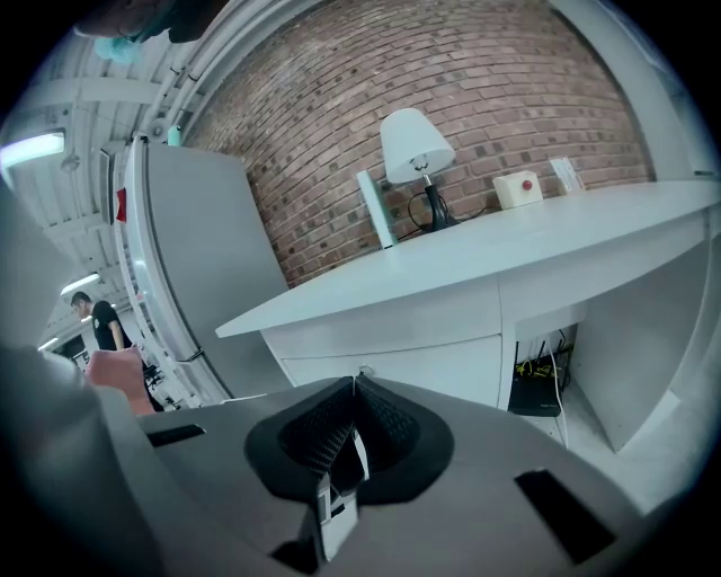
What is the distance between the camera and the surface at x=252, y=277 (inches)? Just the number.
25.0
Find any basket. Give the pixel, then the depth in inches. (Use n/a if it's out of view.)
n/a
Find a lamp and give the pixel. (Use n/a if it's out of view.)
x=416, y=148
So how far is the surface at x=426, y=348 from the surface at x=357, y=227 (inches)? Just the number.
23.9
